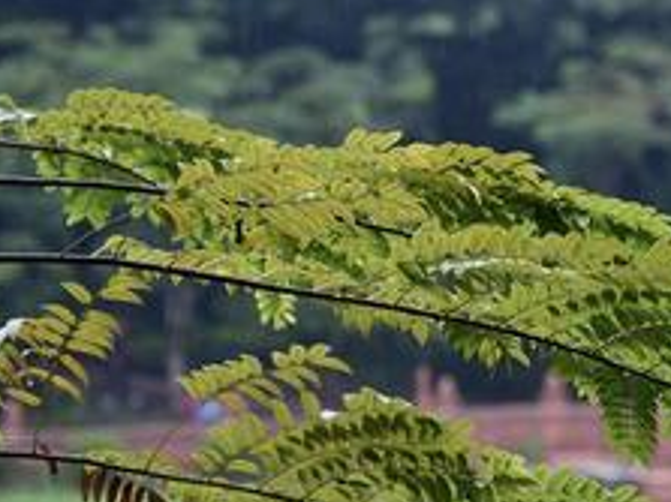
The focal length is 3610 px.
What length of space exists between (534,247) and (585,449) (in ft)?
94.5

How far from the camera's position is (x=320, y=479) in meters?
3.07

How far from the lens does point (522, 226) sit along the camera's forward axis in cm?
292

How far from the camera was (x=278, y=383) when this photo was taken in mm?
3217

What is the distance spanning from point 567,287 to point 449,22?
104 ft

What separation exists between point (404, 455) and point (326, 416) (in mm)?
73

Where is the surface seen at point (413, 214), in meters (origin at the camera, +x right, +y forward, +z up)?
(0.06, 2.93, 0.03)

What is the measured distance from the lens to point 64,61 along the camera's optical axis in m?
32.6

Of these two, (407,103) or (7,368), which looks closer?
(7,368)

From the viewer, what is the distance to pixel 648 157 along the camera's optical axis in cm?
3522

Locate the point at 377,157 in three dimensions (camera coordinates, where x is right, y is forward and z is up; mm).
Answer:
(34, 2904, 75)

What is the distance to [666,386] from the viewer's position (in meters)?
2.94

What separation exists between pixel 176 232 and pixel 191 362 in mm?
32404

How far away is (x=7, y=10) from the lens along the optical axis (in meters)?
36.4

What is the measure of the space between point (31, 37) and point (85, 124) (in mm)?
29911

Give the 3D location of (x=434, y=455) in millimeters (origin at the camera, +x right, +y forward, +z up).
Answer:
(83, 2999, -170)

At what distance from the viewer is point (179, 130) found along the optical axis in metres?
3.02

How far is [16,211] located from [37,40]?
6.98 ft

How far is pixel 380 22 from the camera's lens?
34.9m
